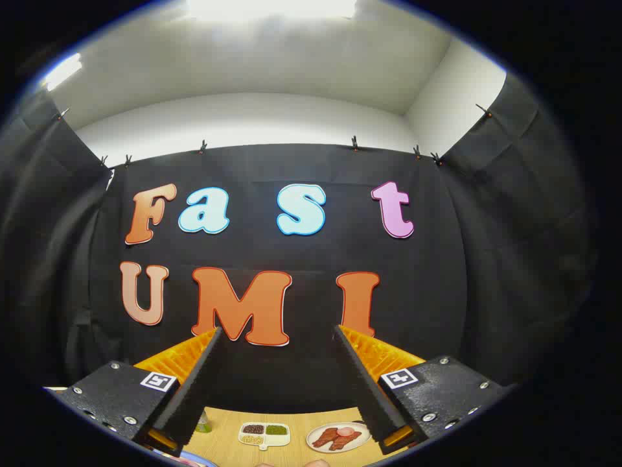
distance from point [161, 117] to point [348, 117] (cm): 226
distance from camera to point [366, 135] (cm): 211
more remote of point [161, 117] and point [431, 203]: point [161, 117]
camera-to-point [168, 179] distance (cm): 92
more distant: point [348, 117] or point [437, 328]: point [348, 117]
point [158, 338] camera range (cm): 61
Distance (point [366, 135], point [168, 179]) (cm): 206
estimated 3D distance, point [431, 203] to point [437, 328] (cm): 64
